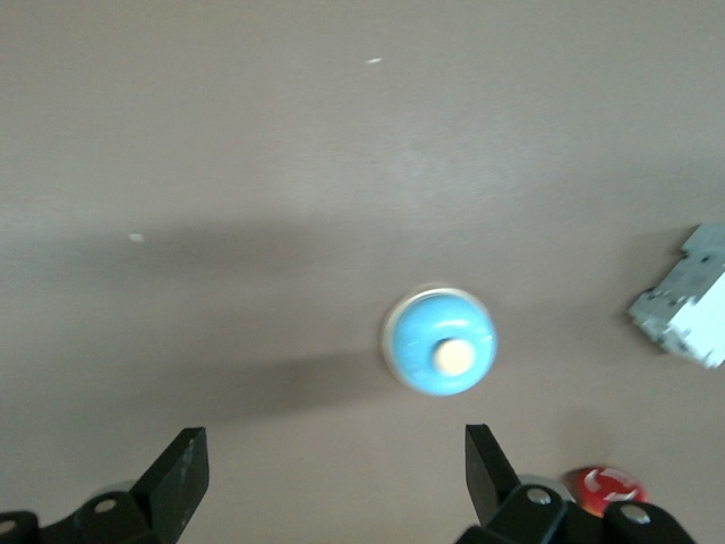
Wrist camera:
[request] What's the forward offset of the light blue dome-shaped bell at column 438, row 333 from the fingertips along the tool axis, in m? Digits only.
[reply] 0.073
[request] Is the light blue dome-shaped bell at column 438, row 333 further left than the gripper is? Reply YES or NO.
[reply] NO
